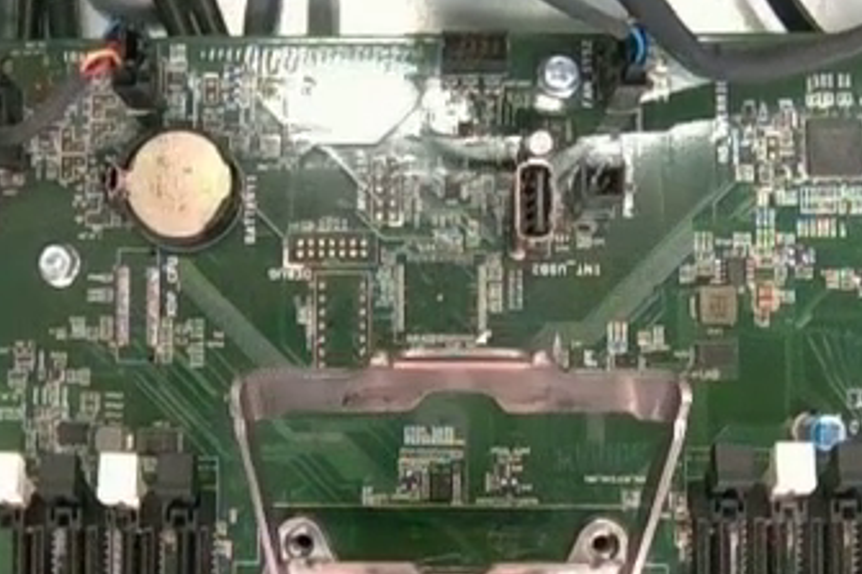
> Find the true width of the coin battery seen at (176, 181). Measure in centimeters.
Best guess: 2.2 centimeters.
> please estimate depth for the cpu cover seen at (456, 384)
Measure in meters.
The depth is 0.187 meters.
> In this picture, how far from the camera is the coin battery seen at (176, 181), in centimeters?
Depth: 18.7 centimeters.
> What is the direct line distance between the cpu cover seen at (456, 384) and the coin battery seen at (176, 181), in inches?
I get 2.5 inches.
